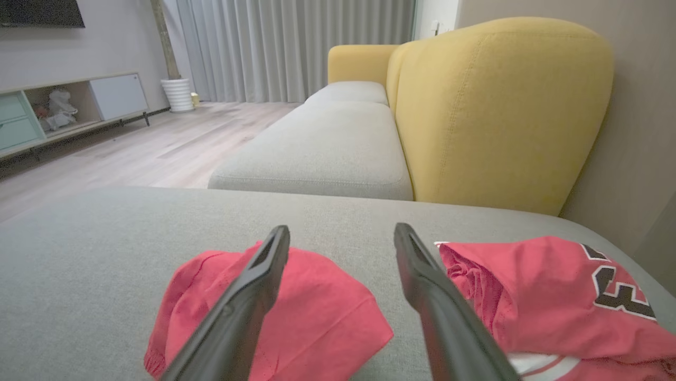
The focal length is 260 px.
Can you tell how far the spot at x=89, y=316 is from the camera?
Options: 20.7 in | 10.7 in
10.7 in
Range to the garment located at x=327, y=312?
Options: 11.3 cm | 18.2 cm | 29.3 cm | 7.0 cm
18.2 cm
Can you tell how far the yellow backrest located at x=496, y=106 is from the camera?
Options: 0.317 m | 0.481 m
0.481 m
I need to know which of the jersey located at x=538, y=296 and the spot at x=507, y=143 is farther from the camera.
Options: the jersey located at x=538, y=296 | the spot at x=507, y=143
the spot at x=507, y=143
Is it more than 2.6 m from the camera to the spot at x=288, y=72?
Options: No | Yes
Yes
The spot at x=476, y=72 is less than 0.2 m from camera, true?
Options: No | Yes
No
